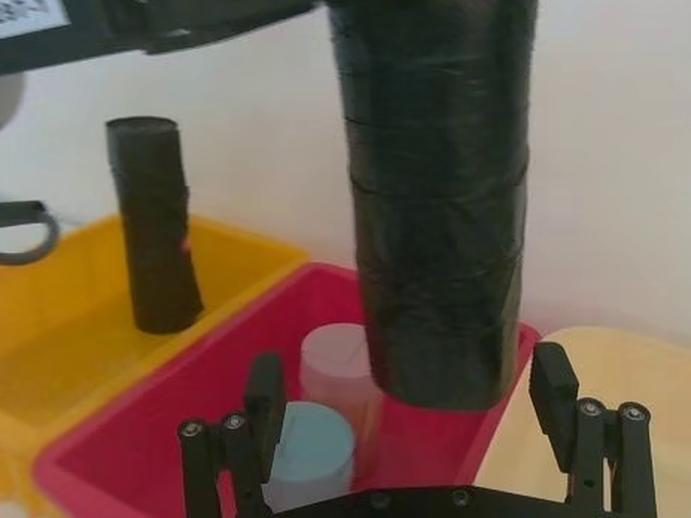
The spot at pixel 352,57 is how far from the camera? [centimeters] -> 12.5 centimeters
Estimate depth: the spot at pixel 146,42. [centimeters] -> 11.3 centimeters
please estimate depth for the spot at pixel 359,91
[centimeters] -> 12.8 centimeters
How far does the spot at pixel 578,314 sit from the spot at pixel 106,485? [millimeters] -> 324 millimeters
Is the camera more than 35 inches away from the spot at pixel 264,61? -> no
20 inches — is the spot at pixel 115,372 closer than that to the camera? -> yes
